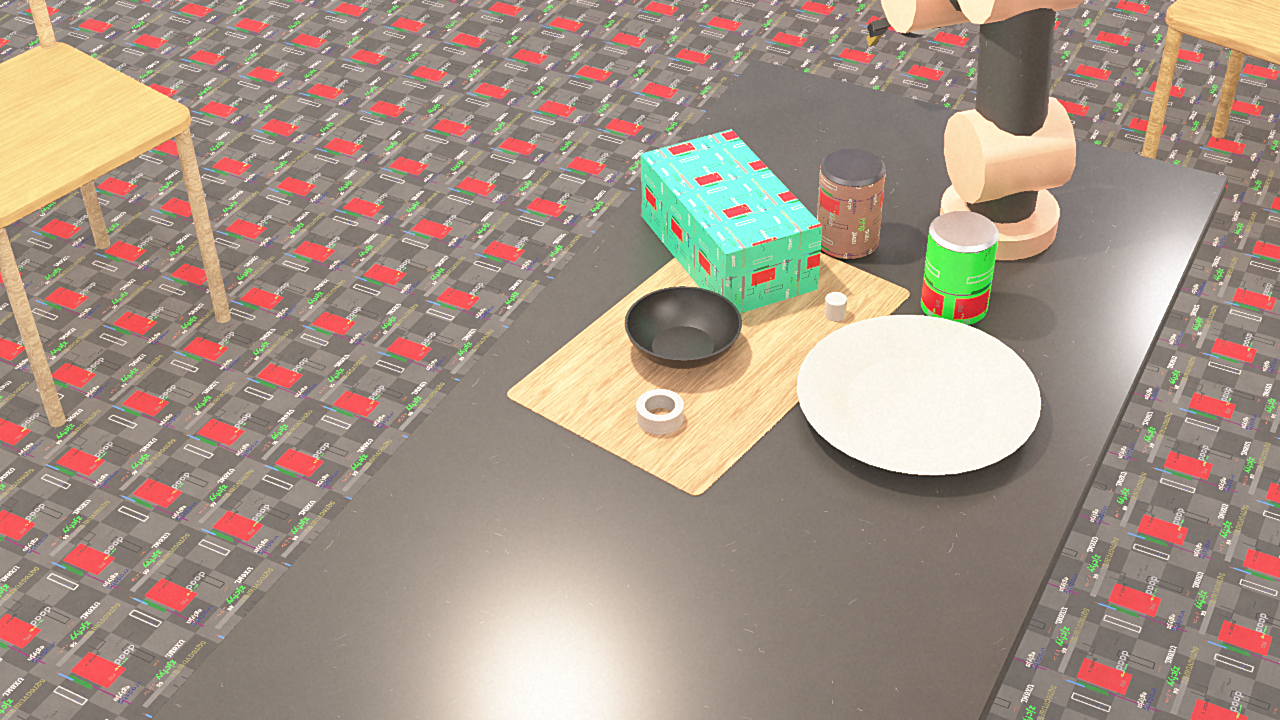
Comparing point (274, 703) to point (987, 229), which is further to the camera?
point (987, 229)

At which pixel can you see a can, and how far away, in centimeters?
[850,203], 190.4 centimeters

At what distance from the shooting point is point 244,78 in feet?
12.912

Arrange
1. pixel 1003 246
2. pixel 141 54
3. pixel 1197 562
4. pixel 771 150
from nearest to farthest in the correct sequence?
pixel 1003 246
pixel 771 150
pixel 1197 562
pixel 141 54

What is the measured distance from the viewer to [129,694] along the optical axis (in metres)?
2.563

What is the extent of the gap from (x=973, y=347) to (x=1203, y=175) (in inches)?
18.94

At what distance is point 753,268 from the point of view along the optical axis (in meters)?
1.853

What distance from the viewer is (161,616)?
105.53 inches

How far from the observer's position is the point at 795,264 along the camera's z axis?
187.8 cm

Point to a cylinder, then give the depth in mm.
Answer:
(835, 306), 1860 mm

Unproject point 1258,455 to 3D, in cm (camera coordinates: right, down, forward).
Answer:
(107.1, 16.5, 292.5)

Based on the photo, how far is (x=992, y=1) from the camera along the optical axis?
1.777 meters

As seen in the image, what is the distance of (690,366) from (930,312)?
28.7cm

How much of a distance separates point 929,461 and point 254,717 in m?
0.692

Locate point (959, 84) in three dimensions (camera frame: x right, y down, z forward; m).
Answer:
(0.732, -0.631, 3.870)

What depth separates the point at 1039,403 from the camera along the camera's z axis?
1.737 metres

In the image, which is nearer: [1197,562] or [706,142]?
[706,142]

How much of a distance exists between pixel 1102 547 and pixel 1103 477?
0.167 meters

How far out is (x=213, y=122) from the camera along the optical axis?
379.2cm
